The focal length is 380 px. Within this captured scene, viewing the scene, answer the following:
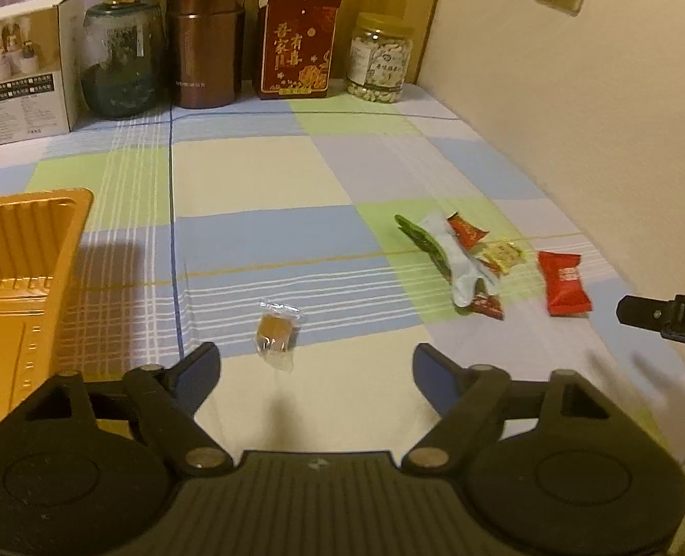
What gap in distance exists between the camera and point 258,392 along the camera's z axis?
0.226m

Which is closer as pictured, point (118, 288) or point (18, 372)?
point (18, 372)

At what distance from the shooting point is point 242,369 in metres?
0.235

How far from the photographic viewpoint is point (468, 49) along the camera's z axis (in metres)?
0.538

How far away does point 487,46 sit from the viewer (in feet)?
1.633

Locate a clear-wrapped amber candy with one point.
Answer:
[275,335]

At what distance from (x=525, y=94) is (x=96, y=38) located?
1.960ft

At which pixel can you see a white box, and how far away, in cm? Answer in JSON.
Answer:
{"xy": [29, 71], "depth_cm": 29.6}

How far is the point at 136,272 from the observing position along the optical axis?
0.270m

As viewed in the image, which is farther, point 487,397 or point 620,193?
point 620,193

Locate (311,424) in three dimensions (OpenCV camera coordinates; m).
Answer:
(-0.018, 0.089, 0.218)

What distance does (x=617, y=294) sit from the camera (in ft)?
1.159

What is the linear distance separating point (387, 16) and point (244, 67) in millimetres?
257

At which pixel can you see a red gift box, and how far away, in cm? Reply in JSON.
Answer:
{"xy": [300, 46], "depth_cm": 46.8}

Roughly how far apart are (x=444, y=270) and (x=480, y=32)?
0.450 metres

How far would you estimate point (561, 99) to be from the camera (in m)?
0.409

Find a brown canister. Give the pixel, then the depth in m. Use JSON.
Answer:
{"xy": [206, 43], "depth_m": 0.411}

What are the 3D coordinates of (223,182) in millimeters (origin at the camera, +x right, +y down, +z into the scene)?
(-120, -96, 365)

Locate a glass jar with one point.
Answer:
[123,58]

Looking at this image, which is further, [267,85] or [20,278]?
[267,85]

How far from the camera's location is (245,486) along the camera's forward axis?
0.054 metres

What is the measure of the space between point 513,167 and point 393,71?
0.239 m
